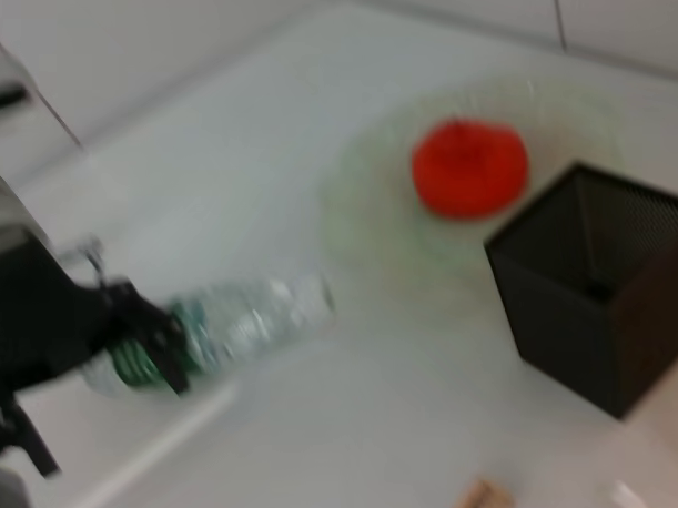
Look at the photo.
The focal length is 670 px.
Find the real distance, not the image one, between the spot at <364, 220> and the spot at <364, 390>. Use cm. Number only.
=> 14.7
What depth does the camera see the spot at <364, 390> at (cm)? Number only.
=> 43.1
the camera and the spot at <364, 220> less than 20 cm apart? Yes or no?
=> no
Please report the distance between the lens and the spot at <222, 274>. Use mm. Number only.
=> 574
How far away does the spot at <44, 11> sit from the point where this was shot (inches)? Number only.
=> 30.2
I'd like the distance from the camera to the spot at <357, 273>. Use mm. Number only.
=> 514
